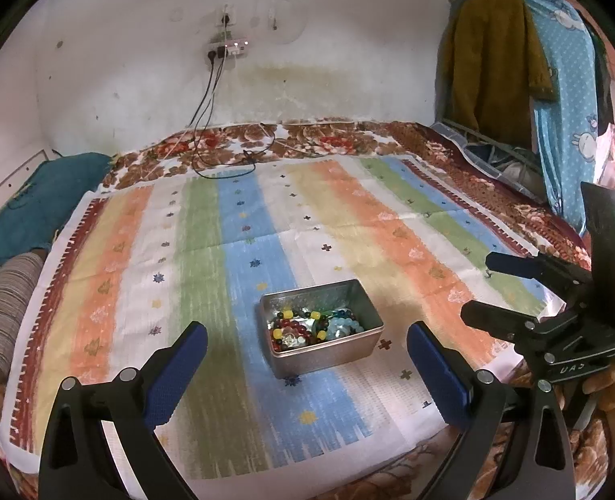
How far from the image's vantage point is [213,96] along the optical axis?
0.86 meters

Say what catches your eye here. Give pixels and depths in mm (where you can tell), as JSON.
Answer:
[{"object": "grey striped bolster", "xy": [5, 308]}, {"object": "open silver tin", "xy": [327, 359], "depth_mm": 288}, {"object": "striped cloth", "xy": [262, 240], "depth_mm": 507}, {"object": "teal pillow", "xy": [37, 208]}, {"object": "floral bedspread", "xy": [303, 139], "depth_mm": 966}]

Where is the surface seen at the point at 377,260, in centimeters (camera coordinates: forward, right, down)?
(48.0, 13.9, 2.0)

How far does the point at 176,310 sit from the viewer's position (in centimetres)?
35.7

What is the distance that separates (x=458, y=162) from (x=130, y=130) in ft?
5.13

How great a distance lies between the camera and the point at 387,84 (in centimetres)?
103.7

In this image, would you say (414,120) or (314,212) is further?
(414,120)

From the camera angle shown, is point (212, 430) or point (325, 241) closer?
point (212, 430)

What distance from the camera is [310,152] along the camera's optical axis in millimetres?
922

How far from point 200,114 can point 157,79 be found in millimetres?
272

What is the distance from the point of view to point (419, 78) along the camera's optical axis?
1.04 metres

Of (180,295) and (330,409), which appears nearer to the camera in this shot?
(330,409)

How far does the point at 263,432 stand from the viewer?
22.6 cm

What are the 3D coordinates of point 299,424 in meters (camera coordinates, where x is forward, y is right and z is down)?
(0.237, -0.009, 0.203)

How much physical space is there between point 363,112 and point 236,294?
1139 millimetres

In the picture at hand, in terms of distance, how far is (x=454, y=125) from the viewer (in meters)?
1.11

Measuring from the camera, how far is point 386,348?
0.33m

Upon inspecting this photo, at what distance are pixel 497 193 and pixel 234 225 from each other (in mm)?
1039
